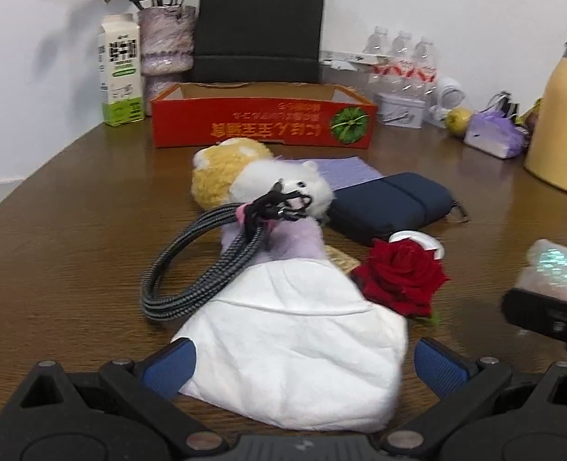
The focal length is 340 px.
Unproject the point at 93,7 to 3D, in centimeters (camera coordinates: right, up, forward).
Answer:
(-46.0, 54.0, 60.0)

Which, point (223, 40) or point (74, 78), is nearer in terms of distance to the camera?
point (223, 40)

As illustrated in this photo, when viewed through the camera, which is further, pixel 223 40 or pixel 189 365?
pixel 223 40

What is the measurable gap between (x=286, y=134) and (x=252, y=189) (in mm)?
243

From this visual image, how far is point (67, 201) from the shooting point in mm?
321

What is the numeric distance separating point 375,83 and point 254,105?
0.401 m

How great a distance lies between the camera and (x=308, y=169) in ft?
0.916

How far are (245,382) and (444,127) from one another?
2.604ft

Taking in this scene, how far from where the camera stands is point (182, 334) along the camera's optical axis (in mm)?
157

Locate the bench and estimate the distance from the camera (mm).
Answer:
[54, 244], 250 mm

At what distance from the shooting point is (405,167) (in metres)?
0.445

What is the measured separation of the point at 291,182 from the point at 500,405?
21.0cm

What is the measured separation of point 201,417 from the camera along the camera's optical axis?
0.137 m

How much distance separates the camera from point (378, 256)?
0.205 m

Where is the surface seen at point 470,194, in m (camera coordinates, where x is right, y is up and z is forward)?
(0.235, 0.050, 0.387)

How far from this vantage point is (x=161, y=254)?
20.9cm

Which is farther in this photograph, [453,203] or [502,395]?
[453,203]

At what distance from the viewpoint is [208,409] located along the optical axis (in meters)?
0.140

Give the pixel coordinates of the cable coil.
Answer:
(201, 271)
